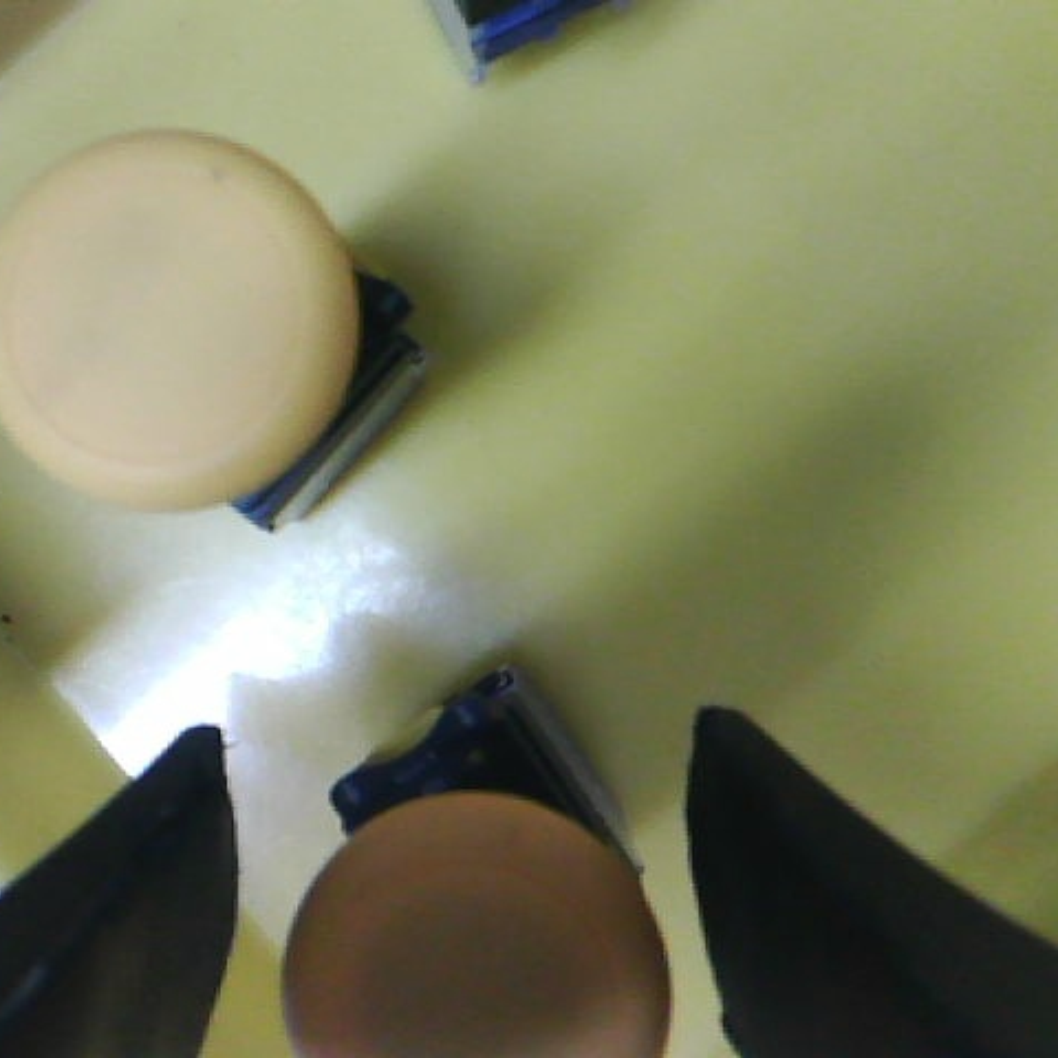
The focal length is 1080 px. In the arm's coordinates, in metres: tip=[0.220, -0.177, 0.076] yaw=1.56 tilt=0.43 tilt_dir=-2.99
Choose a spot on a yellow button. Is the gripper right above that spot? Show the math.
Yellow button: pixel (168, 307)
Spot straight below the gripper: (481, 801)
Gap right in the picture ≈ -0.029 m
Gap up in the picture ≈ 0.052 m
Picture right, in the arm's axes = (cos(yaw), sin(yaw)) = (cos(1.56), sin(1.56)) = (0.011, 1.000)
Picture up, in the arm's axes = (-sin(yaw), cos(yaw)) = (-1.000, 0.011)
Move = gap right · picture right + gap up · picture up = -0.029 · (0.011, 1.000) + 0.052 · (-1.000, 0.011) = (-0.052, -0.028) m
Goal = tip + move = (0.220, -0.177) + (-0.052, -0.028) = (0.168, -0.205) m
Length of the move = √((-0.052)² + (-0.028)²) = 0.059 m
Lined up (within 0.02 m)? 0.059 ≥ 0.02, so no
